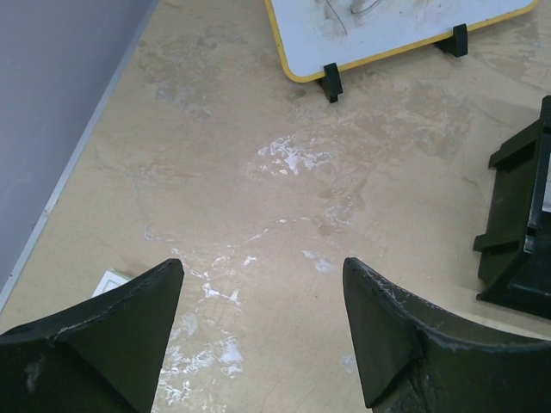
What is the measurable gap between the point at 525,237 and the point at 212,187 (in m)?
0.281

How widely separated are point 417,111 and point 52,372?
38.6 cm

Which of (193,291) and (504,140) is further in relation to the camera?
(504,140)

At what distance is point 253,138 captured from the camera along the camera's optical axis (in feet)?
1.192

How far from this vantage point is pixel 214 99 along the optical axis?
37.6 cm

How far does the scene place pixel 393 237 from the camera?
0.334 meters

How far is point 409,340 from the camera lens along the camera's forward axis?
76 millimetres

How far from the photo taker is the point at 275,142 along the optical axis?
36.2 cm

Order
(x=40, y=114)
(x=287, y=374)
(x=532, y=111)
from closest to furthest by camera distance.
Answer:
1. (x=287, y=374)
2. (x=40, y=114)
3. (x=532, y=111)

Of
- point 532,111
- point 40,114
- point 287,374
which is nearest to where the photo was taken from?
point 287,374

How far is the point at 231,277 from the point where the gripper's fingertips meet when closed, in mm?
191

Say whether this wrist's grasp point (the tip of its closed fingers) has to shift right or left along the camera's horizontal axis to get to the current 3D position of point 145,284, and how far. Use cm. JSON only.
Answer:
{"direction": "left", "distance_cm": 3.5}

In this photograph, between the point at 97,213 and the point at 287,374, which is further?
the point at 97,213

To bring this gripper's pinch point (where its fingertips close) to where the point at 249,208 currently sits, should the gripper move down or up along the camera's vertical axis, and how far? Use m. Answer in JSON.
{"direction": "up", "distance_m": 0.026}

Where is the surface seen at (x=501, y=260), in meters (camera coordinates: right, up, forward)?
(0.190, -0.043, 0.283)

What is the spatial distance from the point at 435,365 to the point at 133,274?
12.78 inches

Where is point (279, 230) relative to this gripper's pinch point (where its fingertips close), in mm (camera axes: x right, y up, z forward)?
(8, 4, 191)

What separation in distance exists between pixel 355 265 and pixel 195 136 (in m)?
0.284

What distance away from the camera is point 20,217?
34.9 centimetres

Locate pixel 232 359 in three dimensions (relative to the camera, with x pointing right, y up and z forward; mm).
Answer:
(-45, -141, 313)

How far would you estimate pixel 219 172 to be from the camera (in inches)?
14.01

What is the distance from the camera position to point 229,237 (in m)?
0.339

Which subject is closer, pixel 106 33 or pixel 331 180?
pixel 331 180

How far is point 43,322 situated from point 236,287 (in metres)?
0.255

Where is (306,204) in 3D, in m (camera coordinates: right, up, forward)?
(0.028, 0.005, 0.345)

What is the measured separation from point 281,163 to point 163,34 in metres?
0.219

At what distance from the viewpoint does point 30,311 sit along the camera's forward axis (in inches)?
12.93
